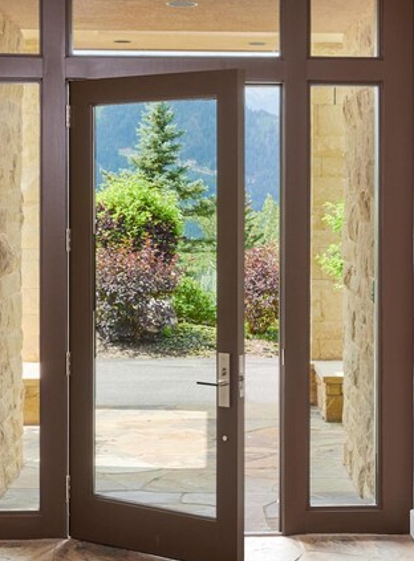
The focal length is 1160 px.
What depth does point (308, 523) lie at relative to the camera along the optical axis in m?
5.65

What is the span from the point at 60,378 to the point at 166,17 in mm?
1814

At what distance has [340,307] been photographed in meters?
5.95

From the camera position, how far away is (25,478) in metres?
5.85

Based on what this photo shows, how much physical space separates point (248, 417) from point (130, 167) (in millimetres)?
3387

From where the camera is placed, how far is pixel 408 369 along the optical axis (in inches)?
222

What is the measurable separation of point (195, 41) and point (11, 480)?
2.35 m

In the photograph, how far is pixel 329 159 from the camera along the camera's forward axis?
5.85 m

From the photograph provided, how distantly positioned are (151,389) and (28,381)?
5.16 ft

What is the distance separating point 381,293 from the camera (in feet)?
18.4

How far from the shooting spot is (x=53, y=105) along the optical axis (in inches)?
221

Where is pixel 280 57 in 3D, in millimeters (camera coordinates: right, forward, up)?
(352, 5571, 1062)

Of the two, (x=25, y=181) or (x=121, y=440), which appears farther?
(x=25, y=181)

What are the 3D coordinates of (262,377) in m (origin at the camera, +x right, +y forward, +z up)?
(0.44, 9.18, -0.77)

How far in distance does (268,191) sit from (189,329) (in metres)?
3.62

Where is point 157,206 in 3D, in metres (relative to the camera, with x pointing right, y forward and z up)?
(-0.22, 5.31, 0.34)

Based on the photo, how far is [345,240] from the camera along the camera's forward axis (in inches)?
235

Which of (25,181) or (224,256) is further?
(25,181)

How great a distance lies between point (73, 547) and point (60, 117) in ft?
6.67

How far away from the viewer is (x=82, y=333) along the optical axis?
551 cm
